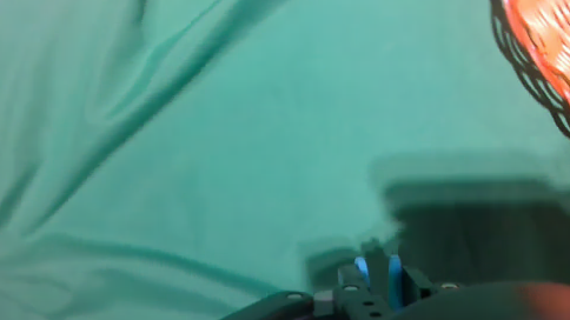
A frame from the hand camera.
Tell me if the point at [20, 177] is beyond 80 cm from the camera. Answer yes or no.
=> No
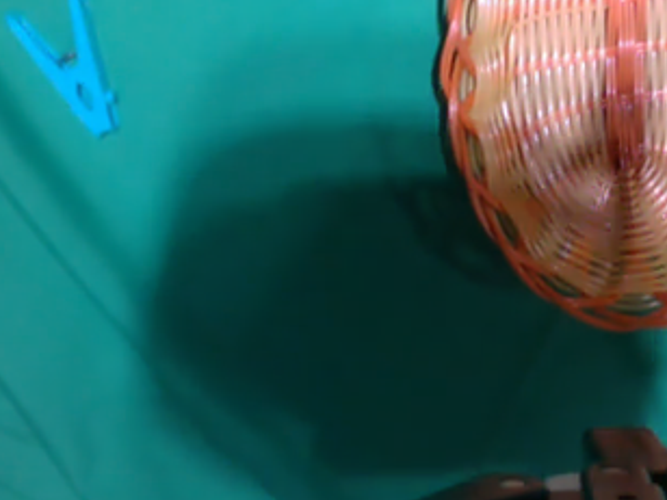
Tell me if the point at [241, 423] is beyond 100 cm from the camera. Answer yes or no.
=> No
